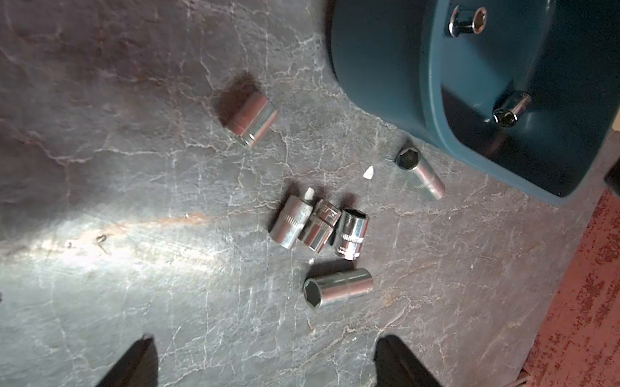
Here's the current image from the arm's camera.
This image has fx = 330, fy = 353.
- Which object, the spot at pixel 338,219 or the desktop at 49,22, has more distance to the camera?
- The spot at pixel 338,219.
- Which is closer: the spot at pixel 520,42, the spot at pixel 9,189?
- That would be the spot at pixel 9,189.
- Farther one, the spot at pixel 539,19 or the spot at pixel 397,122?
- The spot at pixel 539,19 is the more distant one.
